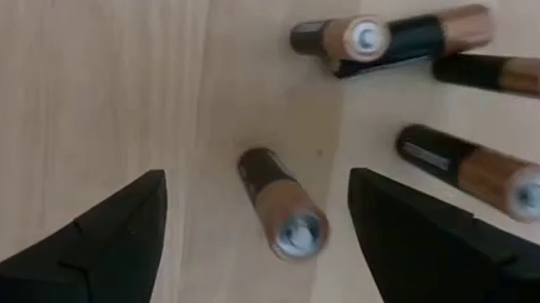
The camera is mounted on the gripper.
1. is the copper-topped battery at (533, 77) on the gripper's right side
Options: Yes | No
Yes
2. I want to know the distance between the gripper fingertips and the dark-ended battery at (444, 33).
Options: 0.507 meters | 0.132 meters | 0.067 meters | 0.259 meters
0.067 meters
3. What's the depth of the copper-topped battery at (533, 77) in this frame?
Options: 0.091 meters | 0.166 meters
0.091 meters
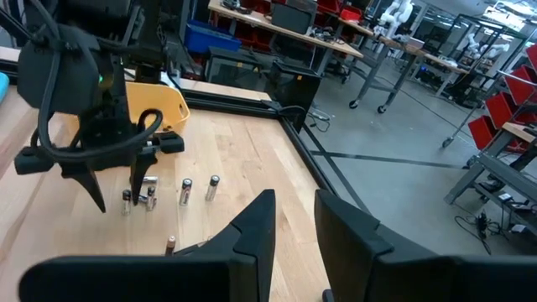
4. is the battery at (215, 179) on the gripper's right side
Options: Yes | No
No
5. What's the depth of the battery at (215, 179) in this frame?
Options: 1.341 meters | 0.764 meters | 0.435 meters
0.435 meters
